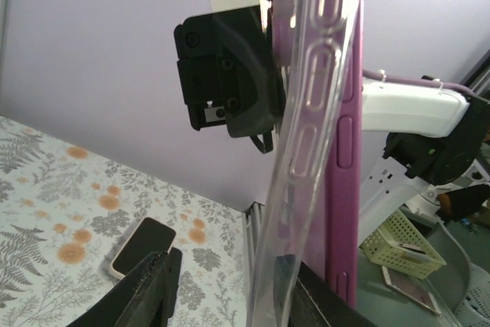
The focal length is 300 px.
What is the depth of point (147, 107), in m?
0.731
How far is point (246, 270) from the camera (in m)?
0.619
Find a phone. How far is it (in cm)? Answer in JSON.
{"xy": [400, 282], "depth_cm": 81.2}
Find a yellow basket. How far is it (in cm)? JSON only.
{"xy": [396, 230], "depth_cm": 100.4}
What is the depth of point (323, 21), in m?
0.064
